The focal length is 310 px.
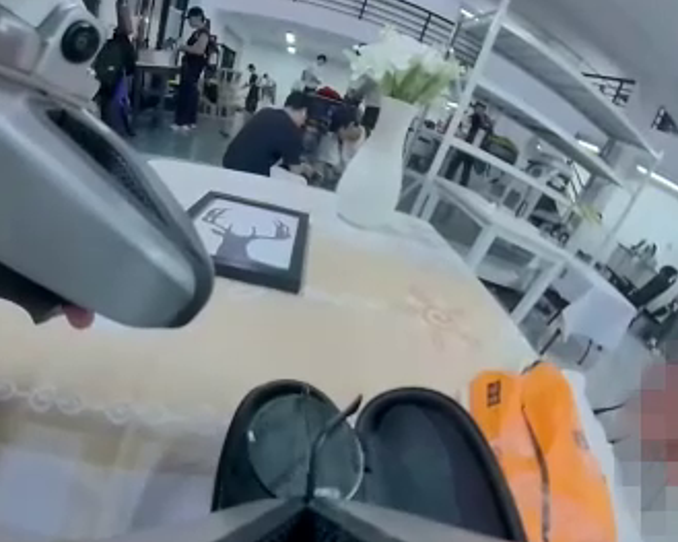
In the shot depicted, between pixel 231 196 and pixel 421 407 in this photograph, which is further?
pixel 231 196

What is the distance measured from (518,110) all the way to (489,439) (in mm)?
2547

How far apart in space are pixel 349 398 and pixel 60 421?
194mm

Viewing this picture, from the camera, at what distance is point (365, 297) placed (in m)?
0.34

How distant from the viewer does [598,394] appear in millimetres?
1978

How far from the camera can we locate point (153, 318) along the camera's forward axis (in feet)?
0.26

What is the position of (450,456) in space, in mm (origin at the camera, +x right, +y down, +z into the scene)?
(69, 107, 157)

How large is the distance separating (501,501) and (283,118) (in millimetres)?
2211

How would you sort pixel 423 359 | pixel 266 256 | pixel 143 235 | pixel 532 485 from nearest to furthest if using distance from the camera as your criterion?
pixel 143 235 → pixel 532 485 → pixel 423 359 → pixel 266 256

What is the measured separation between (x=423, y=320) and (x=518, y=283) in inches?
114.61

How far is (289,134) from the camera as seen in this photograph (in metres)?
2.00

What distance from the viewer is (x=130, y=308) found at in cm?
7.5

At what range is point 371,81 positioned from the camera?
0.45 metres

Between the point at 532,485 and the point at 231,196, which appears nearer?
the point at 532,485

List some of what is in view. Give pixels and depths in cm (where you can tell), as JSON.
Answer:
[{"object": "open case", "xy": [444, 462], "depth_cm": 15.6}, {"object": "glasses", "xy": [293, 444]}]

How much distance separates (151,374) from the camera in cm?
17.6

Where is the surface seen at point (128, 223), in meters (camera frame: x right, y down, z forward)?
(-0.054, -0.015, 0.073)

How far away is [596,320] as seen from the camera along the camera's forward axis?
6.308 ft
